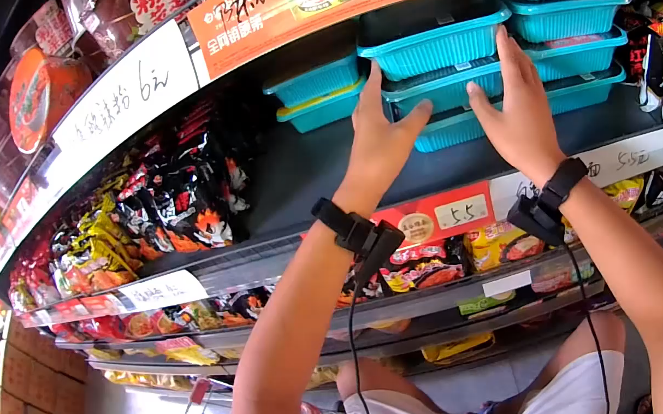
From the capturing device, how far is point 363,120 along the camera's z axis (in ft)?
1.130

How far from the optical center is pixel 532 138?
288mm

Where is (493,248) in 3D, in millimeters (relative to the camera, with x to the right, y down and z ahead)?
(264, 72, 505)

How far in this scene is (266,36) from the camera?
0.737 ft

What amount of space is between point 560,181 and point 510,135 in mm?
71

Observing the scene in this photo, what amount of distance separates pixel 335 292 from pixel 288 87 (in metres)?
0.372

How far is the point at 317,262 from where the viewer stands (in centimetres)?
31.0

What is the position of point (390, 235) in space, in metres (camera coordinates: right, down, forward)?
(0.062, 0.030, 0.352)

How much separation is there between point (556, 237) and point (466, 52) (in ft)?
0.787

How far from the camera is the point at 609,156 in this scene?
321 mm

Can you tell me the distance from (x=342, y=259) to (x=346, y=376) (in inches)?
20.85

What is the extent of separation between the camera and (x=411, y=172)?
18.41 inches

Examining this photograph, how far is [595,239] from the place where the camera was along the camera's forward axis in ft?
0.870

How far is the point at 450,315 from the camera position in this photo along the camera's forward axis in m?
0.755

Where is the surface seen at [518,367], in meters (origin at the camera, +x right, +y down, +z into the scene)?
(0.606, 0.573, 0.930)

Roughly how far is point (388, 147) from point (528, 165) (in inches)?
5.78

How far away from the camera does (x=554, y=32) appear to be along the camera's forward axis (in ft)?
1.015

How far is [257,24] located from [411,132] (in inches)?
7.36
